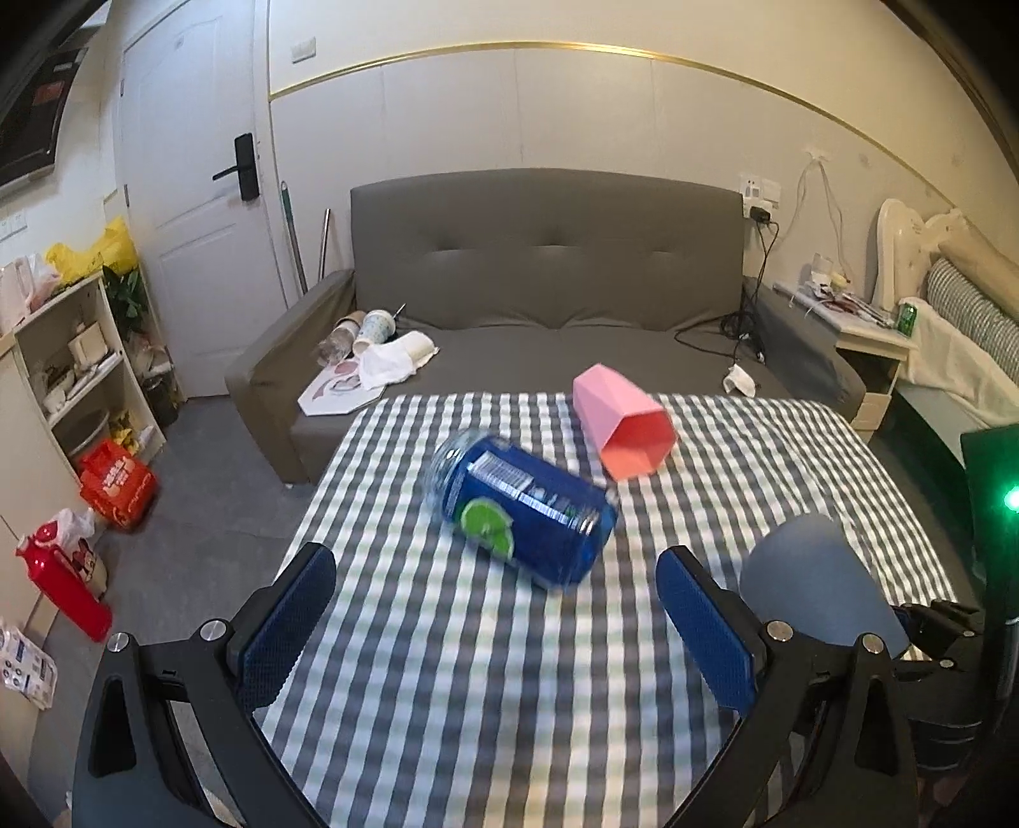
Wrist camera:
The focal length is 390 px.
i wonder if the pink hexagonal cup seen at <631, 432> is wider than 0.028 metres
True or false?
True.
